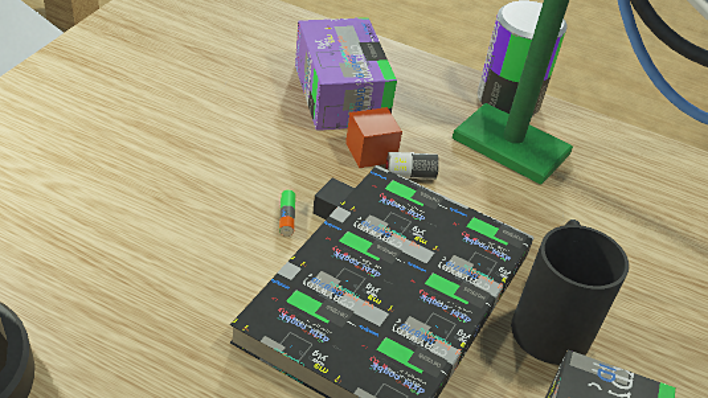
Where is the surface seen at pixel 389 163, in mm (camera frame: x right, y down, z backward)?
(35, -35, -865)

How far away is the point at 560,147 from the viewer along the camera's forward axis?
0.925 metres

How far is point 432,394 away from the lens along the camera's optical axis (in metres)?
0.661

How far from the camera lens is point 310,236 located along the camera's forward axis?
31.83 inches

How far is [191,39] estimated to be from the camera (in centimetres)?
102.9

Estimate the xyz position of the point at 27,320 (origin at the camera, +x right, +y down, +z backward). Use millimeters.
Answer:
(-273, 101, -699)

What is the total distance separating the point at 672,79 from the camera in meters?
2.744

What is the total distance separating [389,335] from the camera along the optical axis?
0.700m

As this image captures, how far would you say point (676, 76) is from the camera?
9.064 feet

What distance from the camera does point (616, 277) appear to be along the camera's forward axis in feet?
2.310

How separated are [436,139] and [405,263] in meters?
0.218

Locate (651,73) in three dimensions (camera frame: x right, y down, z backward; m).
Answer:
(0.268, -0.113, -0.795)

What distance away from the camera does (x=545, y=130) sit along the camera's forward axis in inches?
38.20
